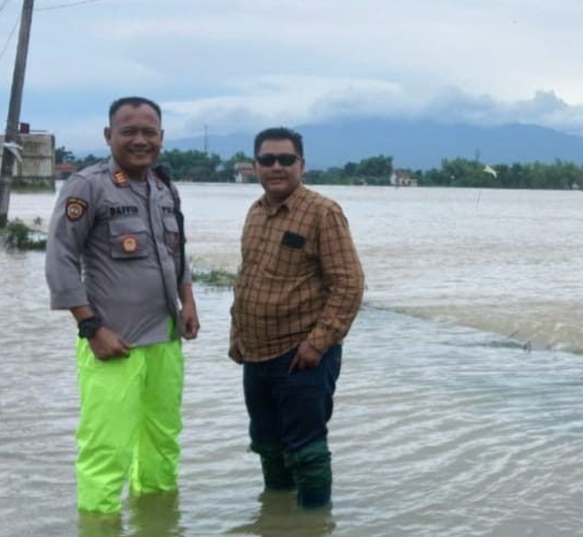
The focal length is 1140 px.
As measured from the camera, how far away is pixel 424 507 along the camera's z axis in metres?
5.68

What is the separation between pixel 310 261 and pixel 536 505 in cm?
175

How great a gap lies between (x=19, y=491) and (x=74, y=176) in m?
1.90

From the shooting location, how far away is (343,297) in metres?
5.01

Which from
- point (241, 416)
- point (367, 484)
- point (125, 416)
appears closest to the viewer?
point (125, 416)

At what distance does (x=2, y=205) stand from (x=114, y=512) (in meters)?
25.1

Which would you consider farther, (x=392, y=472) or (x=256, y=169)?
(x=392, y=472)

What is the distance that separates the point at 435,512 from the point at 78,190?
7.68 ft

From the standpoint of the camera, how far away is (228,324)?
39.9ft

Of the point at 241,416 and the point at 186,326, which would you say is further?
the point at 241,416

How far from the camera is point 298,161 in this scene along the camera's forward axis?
518 centimetres

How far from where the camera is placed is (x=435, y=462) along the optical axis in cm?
654

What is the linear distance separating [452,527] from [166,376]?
1523 mm

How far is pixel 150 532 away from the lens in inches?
207

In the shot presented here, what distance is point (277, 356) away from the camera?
202 inches

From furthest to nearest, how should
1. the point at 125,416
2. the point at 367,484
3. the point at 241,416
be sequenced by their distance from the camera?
1. the point at 241,416
2. the point at 367,484
3. the point at 125,416

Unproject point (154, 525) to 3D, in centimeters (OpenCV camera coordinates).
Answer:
(-64, 120, 534)

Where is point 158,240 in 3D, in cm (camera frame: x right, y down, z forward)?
(-59, -12, 504)

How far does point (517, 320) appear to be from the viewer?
13.2 m

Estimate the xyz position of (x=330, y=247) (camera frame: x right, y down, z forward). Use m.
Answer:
(0.17, -0.09, 5.04)

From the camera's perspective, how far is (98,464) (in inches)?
195

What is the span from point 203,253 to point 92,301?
20083 millimetres

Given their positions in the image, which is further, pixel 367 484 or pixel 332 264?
pixel 367 484
